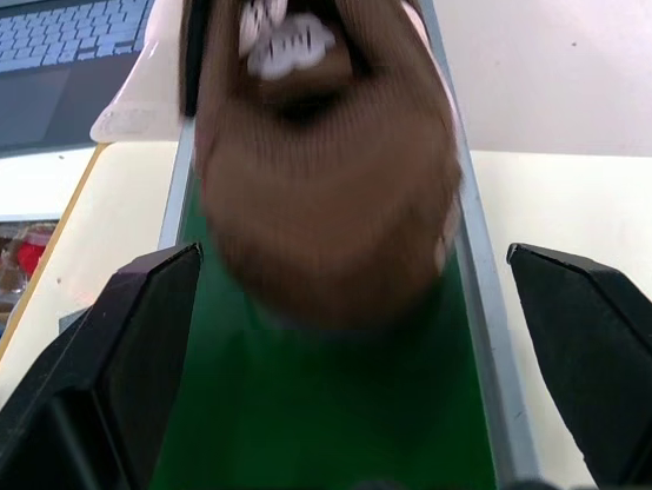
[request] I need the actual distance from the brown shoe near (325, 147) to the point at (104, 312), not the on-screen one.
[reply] about 2.1 inches
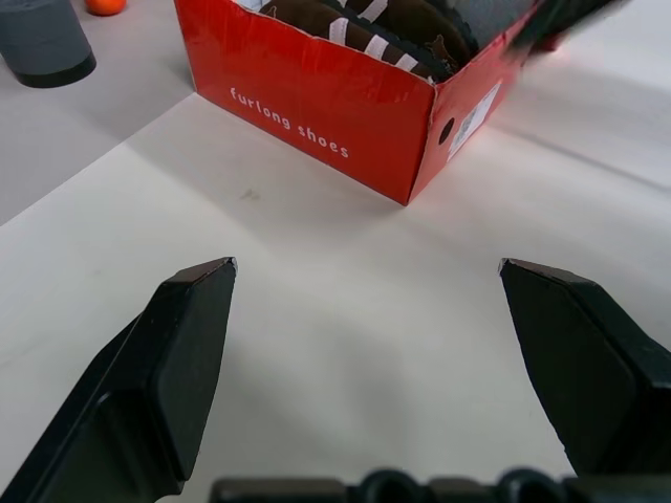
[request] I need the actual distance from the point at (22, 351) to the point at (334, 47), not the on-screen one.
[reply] about 7.7 inches
